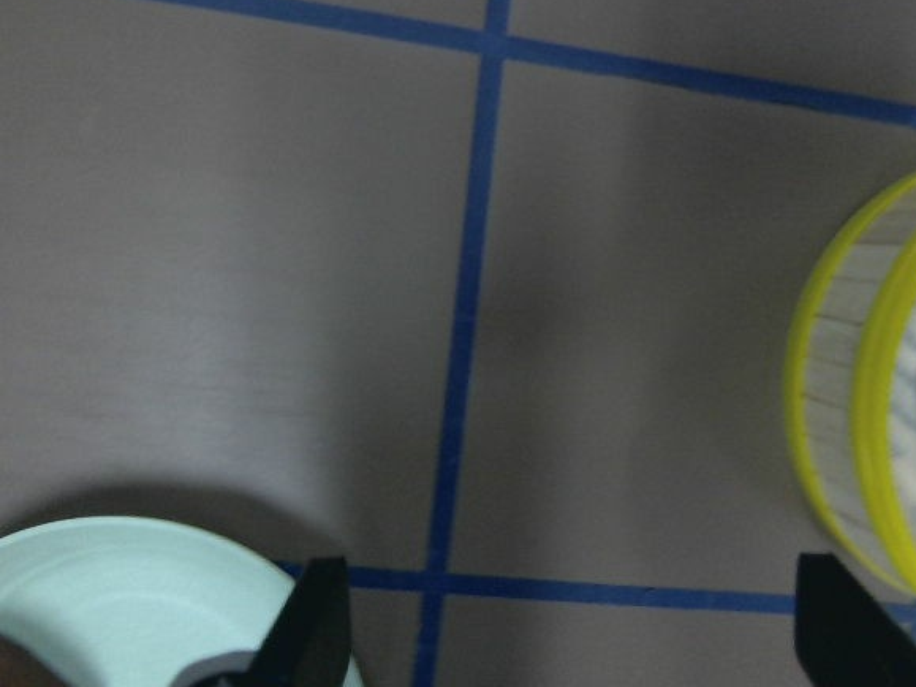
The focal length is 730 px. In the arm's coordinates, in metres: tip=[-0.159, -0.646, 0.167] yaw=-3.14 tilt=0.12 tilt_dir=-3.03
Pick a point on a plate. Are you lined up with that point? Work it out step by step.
Plate: at (121, 600)
Spot straight below the gripper: (493, 403)
Error right in the image: about -0.162 m
Error up in the image: about -0.080 m
Image right, in the arm's axes = (cos(yaw), sin(yaw)) = (cos(-3.14), sin(-3.14)) = (-1.000, -0.002)
Image up, in the arm's axes = (-sin(yaw), cos(yaw)) = (0.002, -1.000)
Move = error right * image right + error up * image up = -0.162 * (-1.000, -0.002) + (-0.080) * (0.002, -1.000) = (0.162, 0.080) m
Target = tip + move = (-0.159, -0.646) + (0.162, 0.080) = (0.003, -0.566) m
Length of the move = sqrt(0.162^2 + 0.080^2) = 0.181 m
Lined up (within 0.02 m)? 0.181 >= 0.02, so no
